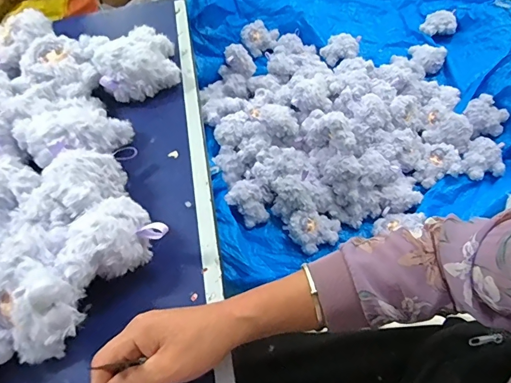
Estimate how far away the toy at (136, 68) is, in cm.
59.3
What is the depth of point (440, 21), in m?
1.383
